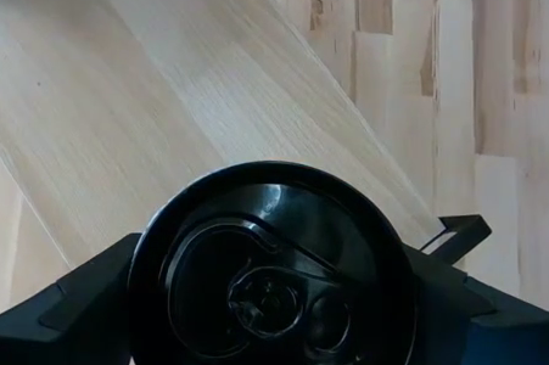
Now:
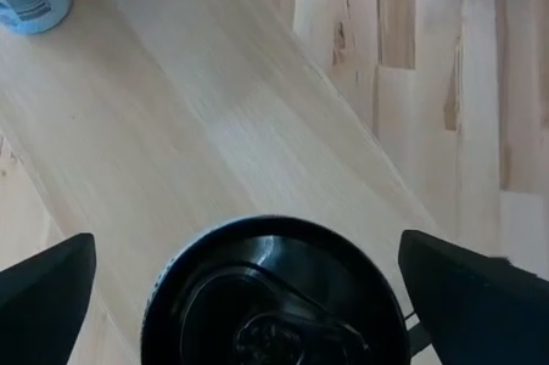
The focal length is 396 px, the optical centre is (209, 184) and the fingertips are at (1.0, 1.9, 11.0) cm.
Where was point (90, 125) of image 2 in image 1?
[56, 90]
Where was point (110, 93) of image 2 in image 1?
[76, 55]
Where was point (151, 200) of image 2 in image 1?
[122, 166]
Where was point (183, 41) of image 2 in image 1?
[152, 1]
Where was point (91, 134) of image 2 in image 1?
[58, 99]
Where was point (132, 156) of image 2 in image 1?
[101, 121]
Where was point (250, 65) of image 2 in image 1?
[223, 26]
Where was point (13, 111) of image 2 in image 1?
out of view
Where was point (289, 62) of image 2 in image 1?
[265, 24]
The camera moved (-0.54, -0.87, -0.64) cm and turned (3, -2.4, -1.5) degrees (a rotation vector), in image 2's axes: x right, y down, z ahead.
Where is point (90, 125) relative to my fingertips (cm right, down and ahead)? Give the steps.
Same point in image 1: (56, 90)
Lens distortion: small
With the camera's turn undone = (56, 90) rotated by (-3, 2.4, 1.5) degrees = (79, 109)
Parallax in y = 109 - 125 = -16 px
Pixels from centre = 109 - 184 = -75 px
Depth = (focal length × move down - pixels from centre × move ahead) / parallax = (396 × (-0.87) - (-75) × (-0.64)) / (-16) = (-344.52 - 48) / (-16) = -392.52 / (-16) = 24.5 cm
Right of the camera = (x - centre x) × depth / focal length = (90 - 209) × 24.5 / 396 = -7.4 cm
Down from the camera = (y - centre y) × depth / focal length = (125 - 184) × 24.5 / 396 = -3.7 cm
From the fingertips = (right, down, depth) - fingertips = (-7.4, -3.7, 24.5) - (1.0, 1.9, 11.0) = (-8.4, -5.6, 13.5) cm
Between the fingers? no
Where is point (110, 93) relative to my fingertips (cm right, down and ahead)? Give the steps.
Same point in image 1: (76, 55)
Lens distortion: small
With the camera's turn undone = (76, 55) rotated by (-3, 2.4, 1.5) degrees = (99, 76)
Parallax in y = 76 - 93 = -17 px
Pixels from centre = 76 - 184 = -108 px
Depth = (focal length × move down - pixels from centre × move ahead) / parallax = (396 × (-0.87) - (-108) × (-0.64)) / (-17) = (-344.52 - 69.12) / (-17) = -413.64 / (-17) = 24.3 cm
Right of the camera = (x - centre x) × depth / focal length = (110 - 209) × 24.3 / 396 = -6.1 cm
Down from the camera = (y - centre y) × depth / focal length = (93 - 184) × 24.3 / 396 = -5.6 cm
From the fingertips = (right, down, depth) - fingertips = (-6.1, -5.6, 24.3) - (1.0, 1.9, 11.0) = (-7.1, -7.5, 13.3) cm
Between the fingers? no
